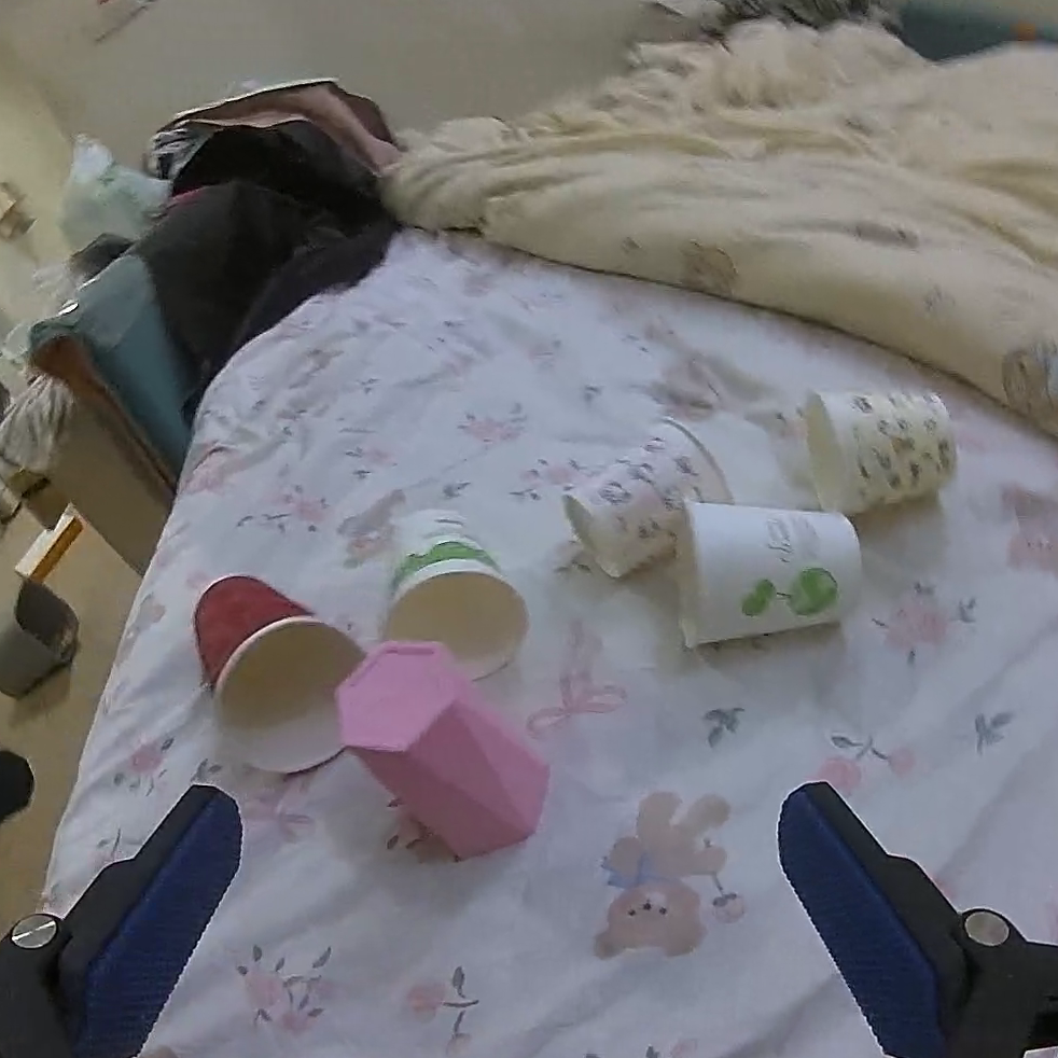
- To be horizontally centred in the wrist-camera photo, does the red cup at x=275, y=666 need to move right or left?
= right
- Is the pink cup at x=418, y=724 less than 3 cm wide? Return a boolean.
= False
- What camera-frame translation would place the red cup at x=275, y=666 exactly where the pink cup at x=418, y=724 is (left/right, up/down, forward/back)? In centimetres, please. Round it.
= right: 8 / down: 1 / back: 8
